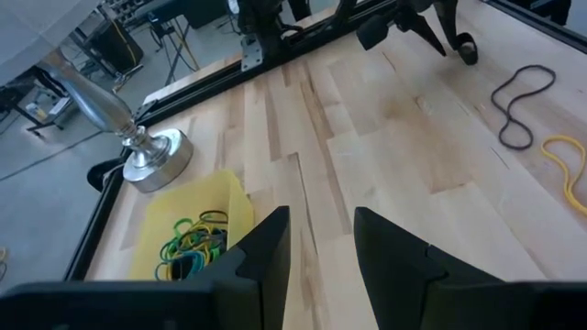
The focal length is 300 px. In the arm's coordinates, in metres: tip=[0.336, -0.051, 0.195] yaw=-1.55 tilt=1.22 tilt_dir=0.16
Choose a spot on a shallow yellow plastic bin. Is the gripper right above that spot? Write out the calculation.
Shallow yellow plastic bin: pixel (215, 192)
Spot straight below the gripper: below the picture
Error right in the picture ≈ -0.178 m
Error up in the picture ≈ 0.198 m
Picture right, in the arm's axes = (cos(yaw), sin(yaw)) = (cos(-1.55), sin(-1.55)) = (0.021, -1.000)
Picture up, in the arm's axes = (-sin(yaw), cos(yaw)) = (1.000, 0.021)
Move = error right * picture right + error up * picture up = -0.178 * (0.021, -1.000) + 0.198 * (1.000, 0.021) = (0.194, 0.182) m
Target = tip + move = (0.336, -0.051) + (0.194, 0.182) = (0.530, 0.131) m
Distance to move = sqrt(0.194^2 + 0.182^2) = 0.266 m
Lined up (within 0.02 m)? 0.266 >= 0.02, so no
